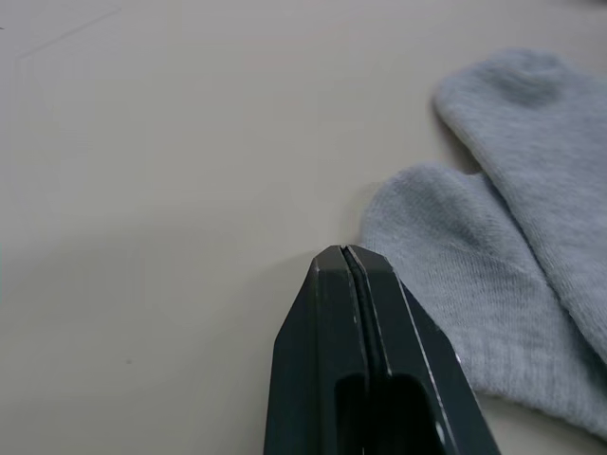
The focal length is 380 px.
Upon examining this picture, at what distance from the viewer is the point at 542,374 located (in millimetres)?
84

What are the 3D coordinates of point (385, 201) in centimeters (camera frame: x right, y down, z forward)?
(2.4, -0.8, 11.0)

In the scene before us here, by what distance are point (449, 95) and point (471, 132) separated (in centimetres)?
3.2

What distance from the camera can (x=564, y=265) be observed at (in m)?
0.098

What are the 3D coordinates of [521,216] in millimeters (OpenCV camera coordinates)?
(65, -3, 110)

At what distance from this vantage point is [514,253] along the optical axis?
10.0cm

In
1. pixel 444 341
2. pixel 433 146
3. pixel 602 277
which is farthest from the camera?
pixel 433 146

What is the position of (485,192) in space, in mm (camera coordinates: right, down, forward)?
(56, -11, 114)

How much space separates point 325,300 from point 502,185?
0.081 metres

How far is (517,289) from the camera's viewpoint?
0.096 m

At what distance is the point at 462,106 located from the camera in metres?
0.148

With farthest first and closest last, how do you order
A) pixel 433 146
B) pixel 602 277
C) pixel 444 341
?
pixel 433 146
pixel 602 277
pixel 444 341

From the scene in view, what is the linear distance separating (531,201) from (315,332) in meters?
0.089

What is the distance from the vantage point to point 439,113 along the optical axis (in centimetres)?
15.1

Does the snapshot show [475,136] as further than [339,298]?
Yes

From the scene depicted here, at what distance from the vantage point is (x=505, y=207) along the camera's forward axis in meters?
0.115

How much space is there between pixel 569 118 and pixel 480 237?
0.282 feet

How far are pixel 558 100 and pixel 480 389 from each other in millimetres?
134

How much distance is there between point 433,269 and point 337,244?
27 mm

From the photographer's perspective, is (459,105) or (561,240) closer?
(561,240)

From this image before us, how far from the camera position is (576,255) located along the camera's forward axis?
100 mm

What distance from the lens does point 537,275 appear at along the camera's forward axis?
0.098 m

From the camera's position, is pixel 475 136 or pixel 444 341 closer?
pixel 444 341
